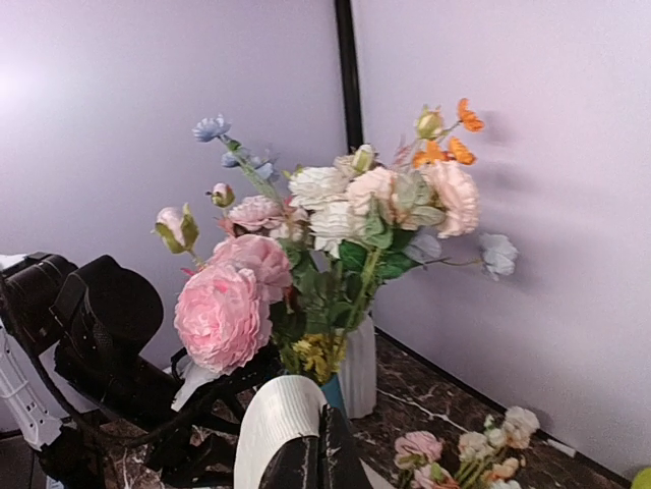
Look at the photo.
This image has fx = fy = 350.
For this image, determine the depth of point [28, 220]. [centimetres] 49.3 centimetres.
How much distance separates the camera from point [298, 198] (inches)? 15.4 inches.
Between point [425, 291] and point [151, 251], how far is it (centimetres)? 57.5 centimetres.
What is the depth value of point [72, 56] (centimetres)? 46.5 centimetres.
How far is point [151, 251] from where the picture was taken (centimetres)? 63.3 centimetres.
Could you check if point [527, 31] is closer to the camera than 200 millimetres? No.
